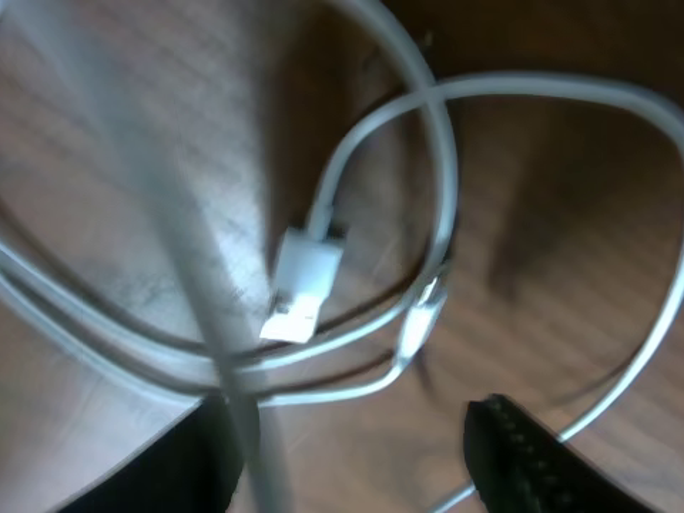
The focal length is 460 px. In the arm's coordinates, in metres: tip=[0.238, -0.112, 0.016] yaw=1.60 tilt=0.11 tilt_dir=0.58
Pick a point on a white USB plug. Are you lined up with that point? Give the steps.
White USB plug: at (307, 264)
Where the gripper would land: (349, 332)
Gap right in the image ≈ -0.009 m
Gap up in the image ≈ 0.021 m
Image right, in the arm's axes = (cos(yaw), sin(yaw)) = (cos(1.60), sin(1.60)) = (-0.029, 1.000)
Image up, in the arm's axes = (-sin(yaw), cos(yaw)) = (-1.000, -0.029)
Move = gap right × image right + gap up × image up = -0.009 × (-0.029, 1.000) + 0.021 × (-1.000, -0.029) = (-0.021, -0.010) m
New position = tip + move = (0.238, -0.112) + (-0.021, -0.010) = (0.217, -0.122) m
Length of the move = √((-0.021)² + (-0.010)²) = 0.023 m
Lined up (within 0.02 m)? 0.023 ≥ 0.02, so no
